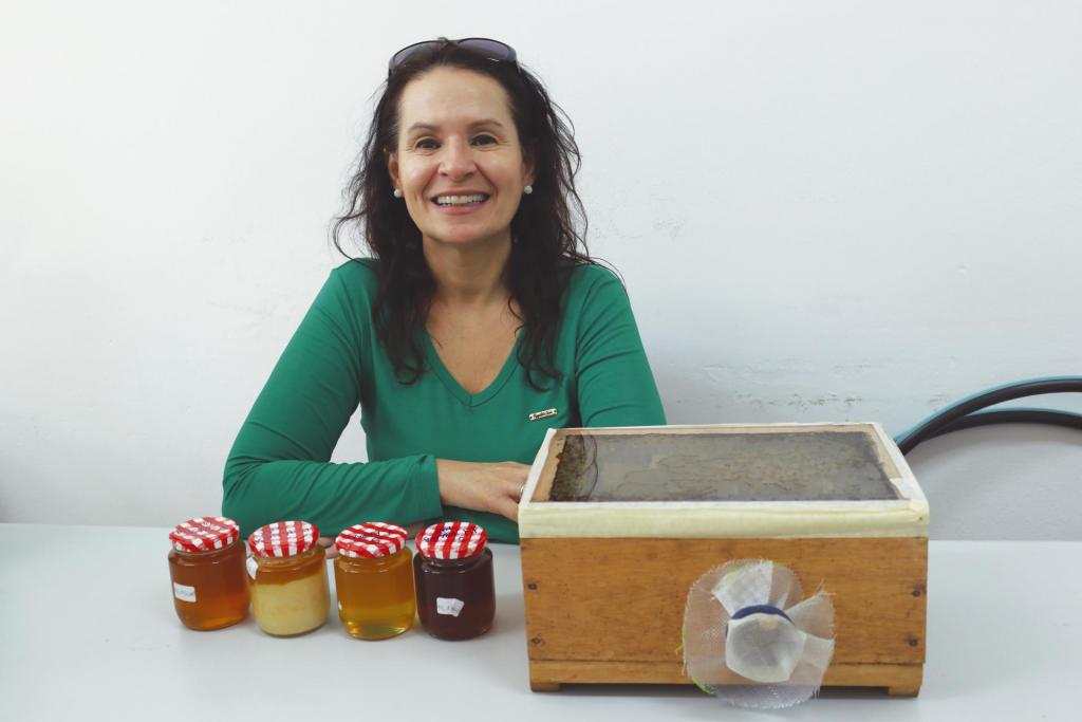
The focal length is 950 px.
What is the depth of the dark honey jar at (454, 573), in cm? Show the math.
Edges: (454, 521), (454, 640)
True span ≈ 12.6 cm
Apparent span = 640 - 521 = 119 px
Depth = focal length · true span / apparent span = 950 · 12.6 / 119 = 100.6 cm
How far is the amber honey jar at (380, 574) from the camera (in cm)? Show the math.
Edges: (375, 522), (375, 640)
True span ≈ 12.8 cm
Apparent span = 640 - 522 = 118 px
Depth = focal length · true span / apparent span = 950 · 12.8 / 118 = 103.1 cm
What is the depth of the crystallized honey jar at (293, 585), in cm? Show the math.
Edges: (288, 521), (288, 637)
True span ≈ 12.6 cm
Apparent span = 637 - 521 = 116 px
Depth = focal length · true span / apparent span = 950 · 12.6 / 116 = 103.2 cm
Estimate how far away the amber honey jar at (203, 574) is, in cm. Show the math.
Edges: (208, 516), (208, 630)
True span ≈ 12.7 cm
Apparent span = 630 - 516 = 114 px
Depth = focal length · true span / apparent span = 950 · 12.7 / 114 = 105.8 cm
